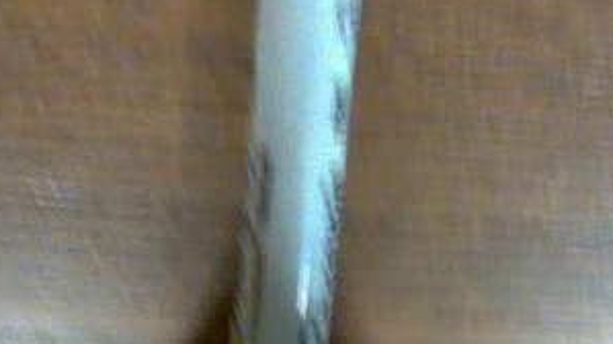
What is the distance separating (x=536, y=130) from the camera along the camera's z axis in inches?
3.34

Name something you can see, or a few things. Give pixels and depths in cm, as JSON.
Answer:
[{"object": "white pen", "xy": [302, 107], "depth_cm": 7.4}]

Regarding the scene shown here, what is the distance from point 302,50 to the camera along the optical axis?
73 mm

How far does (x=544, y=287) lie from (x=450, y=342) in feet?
0.05

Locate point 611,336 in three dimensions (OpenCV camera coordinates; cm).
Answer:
(4.1, 2.2, 9.0)

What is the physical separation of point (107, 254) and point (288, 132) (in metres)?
0.03

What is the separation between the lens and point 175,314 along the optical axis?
0.09 metres

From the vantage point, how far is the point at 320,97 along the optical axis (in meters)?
0.07

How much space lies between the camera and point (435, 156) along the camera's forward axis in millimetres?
86

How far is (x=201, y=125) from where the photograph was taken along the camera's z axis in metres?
0.09

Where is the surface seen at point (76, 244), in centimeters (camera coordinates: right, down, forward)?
(-3.1, 1.0, 8.8)

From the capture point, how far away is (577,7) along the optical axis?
0.08 m

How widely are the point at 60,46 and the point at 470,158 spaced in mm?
53

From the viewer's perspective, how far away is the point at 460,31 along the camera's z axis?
0.08 meters
